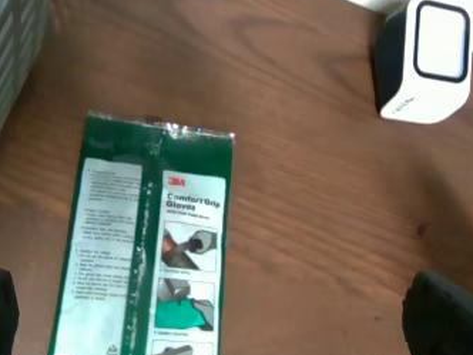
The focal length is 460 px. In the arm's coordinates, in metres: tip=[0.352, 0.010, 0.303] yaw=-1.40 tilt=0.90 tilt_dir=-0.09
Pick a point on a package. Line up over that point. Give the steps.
Package: at (136, 338)
Spot straight below the gripper: (83, 320)
Error right in the picture ≈ 0.043 m
Error up in the picture ≈ -0.013 m
Picture right, in the arm's axes = (cos(yaw), sin(yaw)) = (cos(-1.40), sin(-1.40)) = (0.170, -0.985)
Picture up, in the arm's axes = (-sin(yaw), cos(yaw)) = (0.985, 0.170)
Move = error right · picture right + error up · picture up = 0.043 · (0.170, -0.985) + (-0.013) · (0.985, 0.170) = (-0.005, -0.045) m
Target = tip + move = (0.352, 0.010) + (-0.005, -0.045) = (0.347, -0.035) m
Distance to move = √((-0.005)² + (-0.045)²) = 0.045 m
Lined up to begin with (within 0.02 m)? 0.045 ≥ 0.02, so no
